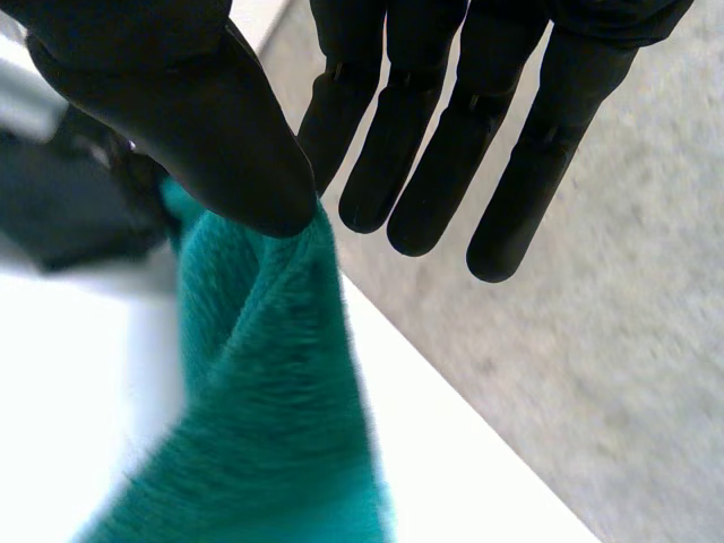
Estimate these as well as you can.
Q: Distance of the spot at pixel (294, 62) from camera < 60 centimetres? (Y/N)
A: N
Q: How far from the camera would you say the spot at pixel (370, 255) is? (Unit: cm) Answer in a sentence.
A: That's 85.1 centimetres.
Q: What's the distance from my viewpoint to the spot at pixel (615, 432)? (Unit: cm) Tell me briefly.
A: Somewhere near 65.9 centimetres.
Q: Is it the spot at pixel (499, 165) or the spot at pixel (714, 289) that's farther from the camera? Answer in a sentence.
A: The spot at pixel (499, 165) is the farther one.
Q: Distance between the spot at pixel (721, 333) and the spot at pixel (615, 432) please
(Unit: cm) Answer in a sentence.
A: That's roughly 20.0 centimetres.
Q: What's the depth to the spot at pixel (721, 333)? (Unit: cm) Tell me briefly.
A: Roughly 59.6 centimetres.
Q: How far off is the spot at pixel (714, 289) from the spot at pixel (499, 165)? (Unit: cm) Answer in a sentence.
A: The distance is about 34.6 centimetres.
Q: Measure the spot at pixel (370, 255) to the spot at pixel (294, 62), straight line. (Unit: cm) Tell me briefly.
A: Roughly 44.0 centimetres.
